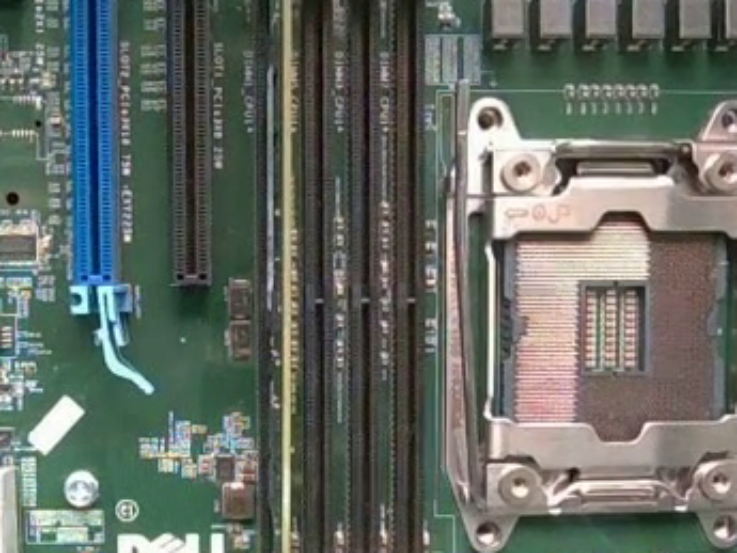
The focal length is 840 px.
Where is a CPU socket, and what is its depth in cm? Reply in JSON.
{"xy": [612, 263], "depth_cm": 19.0}
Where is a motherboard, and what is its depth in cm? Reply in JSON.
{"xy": [287, 195], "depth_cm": 17.8}
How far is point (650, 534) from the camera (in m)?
0.197
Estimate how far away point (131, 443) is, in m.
0.192
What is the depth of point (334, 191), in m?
0.189
